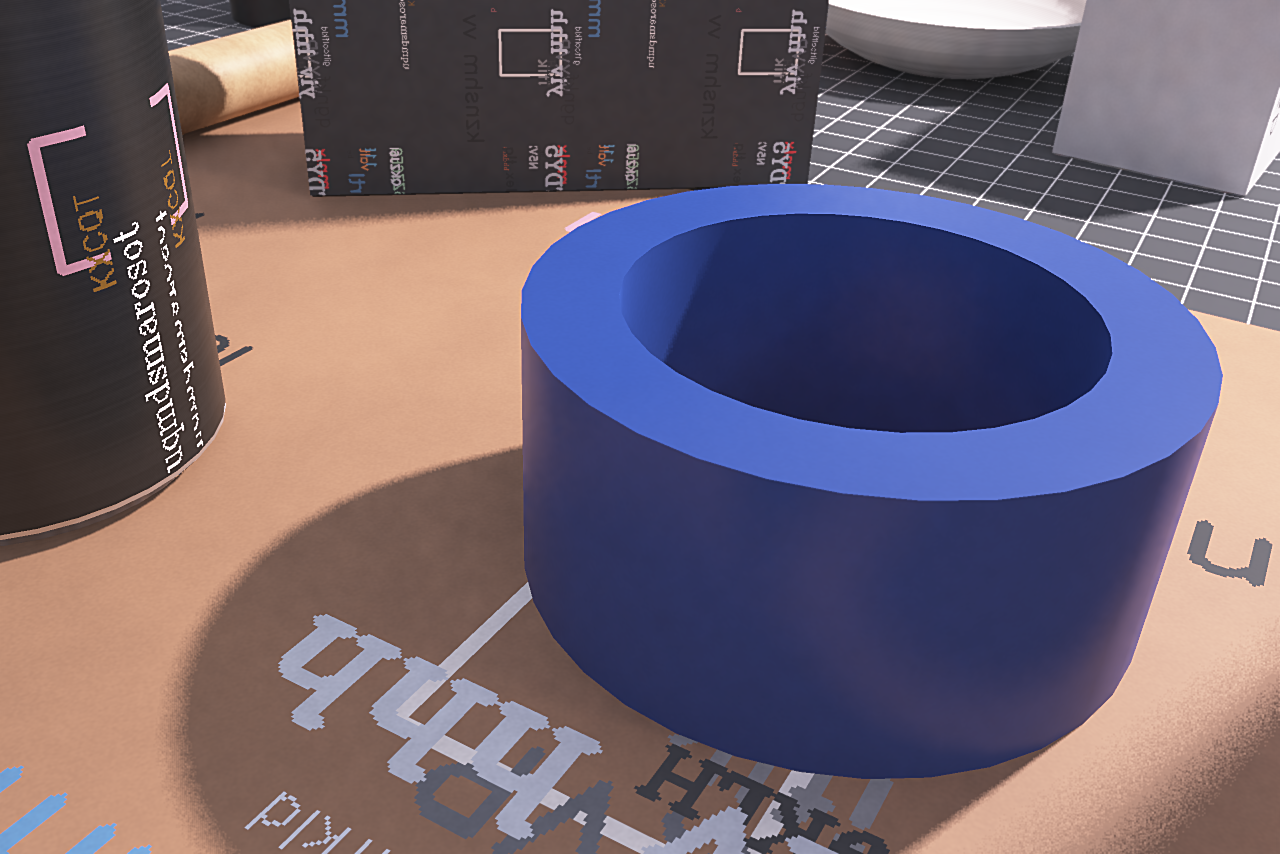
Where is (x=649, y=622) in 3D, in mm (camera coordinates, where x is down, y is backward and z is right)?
(27, -170, 1)

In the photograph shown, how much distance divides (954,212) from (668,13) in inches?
5.61

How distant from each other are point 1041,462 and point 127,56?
148 mm

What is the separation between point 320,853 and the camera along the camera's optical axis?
15.6 cm

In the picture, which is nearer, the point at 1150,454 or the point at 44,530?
the point at 1150,454

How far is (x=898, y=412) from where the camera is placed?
24.0cm

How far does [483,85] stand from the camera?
1.109 feet

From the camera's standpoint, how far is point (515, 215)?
0.342 meters

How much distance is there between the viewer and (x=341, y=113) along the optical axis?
336mm

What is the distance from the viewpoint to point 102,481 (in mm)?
207

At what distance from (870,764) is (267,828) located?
0.082m

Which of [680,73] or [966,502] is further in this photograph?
[680,73]

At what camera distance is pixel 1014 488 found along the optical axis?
148 millimetres

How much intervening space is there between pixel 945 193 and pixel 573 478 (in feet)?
0.783

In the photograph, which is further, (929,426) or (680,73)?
(680,73)

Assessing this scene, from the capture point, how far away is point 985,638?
0.158 m

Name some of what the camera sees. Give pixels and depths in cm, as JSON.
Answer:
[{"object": "bowl", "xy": [955, 41], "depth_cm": 44.2}]

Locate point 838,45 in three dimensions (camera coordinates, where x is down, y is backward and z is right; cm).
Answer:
(-16.4, -51.9, 8.5)
